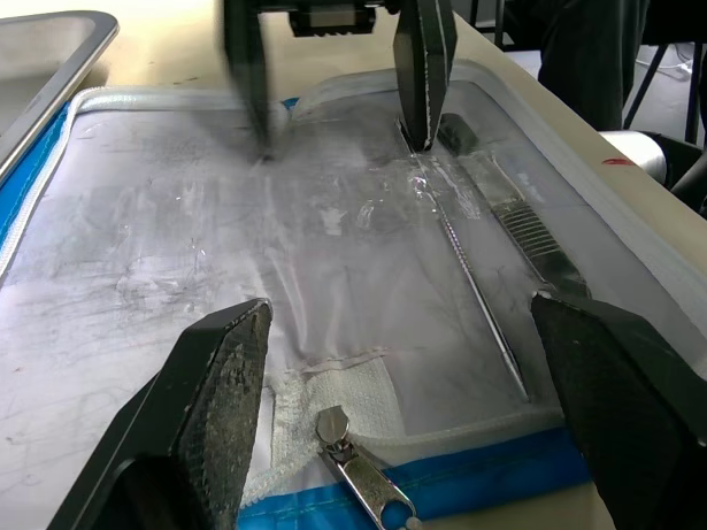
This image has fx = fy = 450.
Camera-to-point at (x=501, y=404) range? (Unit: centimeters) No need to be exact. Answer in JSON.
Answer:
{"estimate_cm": 9}
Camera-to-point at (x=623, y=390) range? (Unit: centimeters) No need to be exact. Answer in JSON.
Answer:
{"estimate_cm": 7}
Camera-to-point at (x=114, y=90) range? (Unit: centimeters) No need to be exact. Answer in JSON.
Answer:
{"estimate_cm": 18}
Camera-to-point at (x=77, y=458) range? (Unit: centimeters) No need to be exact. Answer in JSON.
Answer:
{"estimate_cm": 9}
